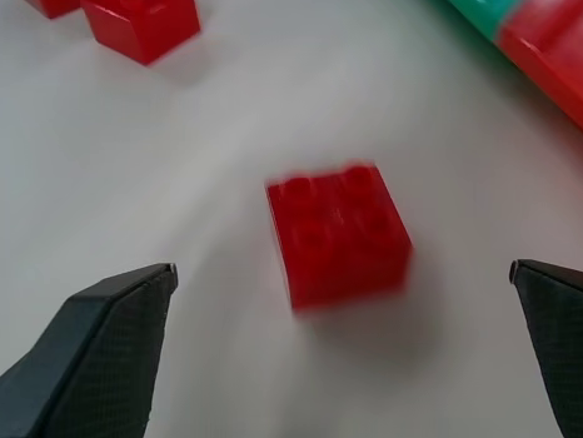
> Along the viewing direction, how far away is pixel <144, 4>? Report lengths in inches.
approximately 7.5 inches
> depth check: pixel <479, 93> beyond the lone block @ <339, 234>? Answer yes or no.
yes
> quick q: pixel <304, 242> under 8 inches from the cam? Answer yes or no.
yes
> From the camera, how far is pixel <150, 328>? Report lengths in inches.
approximately 3.5 inches
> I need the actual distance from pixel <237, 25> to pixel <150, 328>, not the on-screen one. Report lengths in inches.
approximately 6.3 inches
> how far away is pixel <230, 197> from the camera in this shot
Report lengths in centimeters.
approximately 15.4 centimeters
